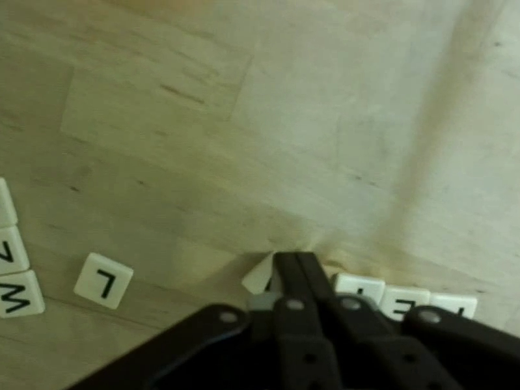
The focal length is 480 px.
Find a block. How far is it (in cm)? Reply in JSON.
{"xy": [105, 275], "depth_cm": 18.7}
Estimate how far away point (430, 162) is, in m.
0.17
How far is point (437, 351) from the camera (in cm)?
11.3
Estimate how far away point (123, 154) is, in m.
0.17
